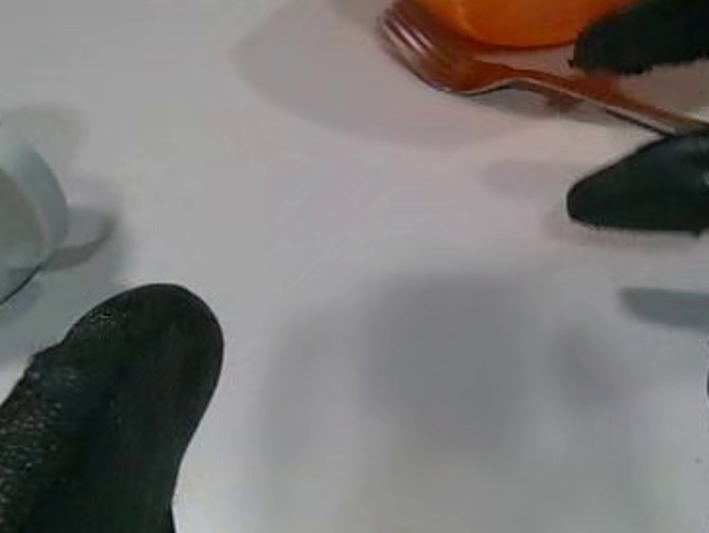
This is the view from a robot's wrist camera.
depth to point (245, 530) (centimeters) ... 20.3
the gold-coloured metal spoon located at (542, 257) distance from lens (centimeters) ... no gold-coloured metal spoon in this image
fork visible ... true
